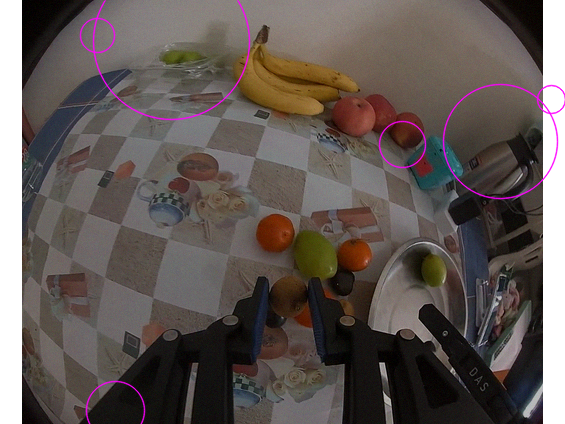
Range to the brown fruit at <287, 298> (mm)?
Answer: 116 mm.
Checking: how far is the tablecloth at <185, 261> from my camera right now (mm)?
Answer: 174 mm.
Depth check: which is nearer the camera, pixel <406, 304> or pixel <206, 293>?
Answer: Pixel <206, 293>.
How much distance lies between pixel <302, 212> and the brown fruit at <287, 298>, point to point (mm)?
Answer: 125 mm.
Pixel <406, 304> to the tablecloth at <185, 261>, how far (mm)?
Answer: 270 mm.
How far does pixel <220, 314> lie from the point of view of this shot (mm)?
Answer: 167 mm.
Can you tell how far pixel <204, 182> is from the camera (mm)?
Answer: 207 mm.
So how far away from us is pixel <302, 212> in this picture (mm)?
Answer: 224 mm.
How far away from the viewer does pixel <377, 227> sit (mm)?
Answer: 245 mm.
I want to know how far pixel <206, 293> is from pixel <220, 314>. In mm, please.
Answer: 24 mm.
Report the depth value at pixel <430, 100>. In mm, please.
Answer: 301 mm.
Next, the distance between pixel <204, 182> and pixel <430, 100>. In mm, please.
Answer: 507 mm.
